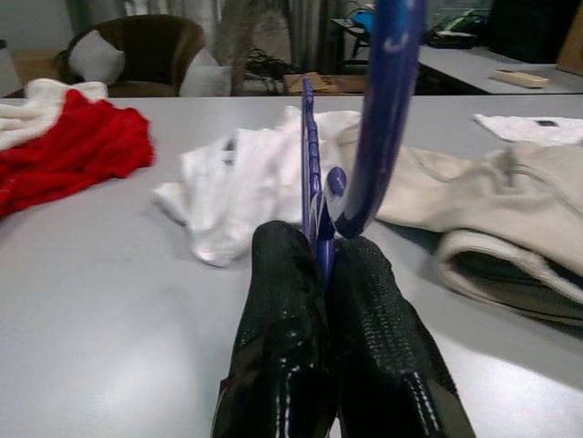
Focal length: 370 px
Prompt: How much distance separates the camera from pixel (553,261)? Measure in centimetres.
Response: 23.7 cm.

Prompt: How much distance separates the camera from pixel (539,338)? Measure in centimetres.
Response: 23.9 cm.

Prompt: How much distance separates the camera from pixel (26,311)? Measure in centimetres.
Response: 24.8 cm.

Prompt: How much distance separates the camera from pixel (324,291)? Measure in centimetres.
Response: 7.7 cm.

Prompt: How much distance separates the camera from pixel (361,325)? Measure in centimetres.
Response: 6.2 cm.

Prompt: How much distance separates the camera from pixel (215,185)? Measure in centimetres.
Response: 32.7 cm.

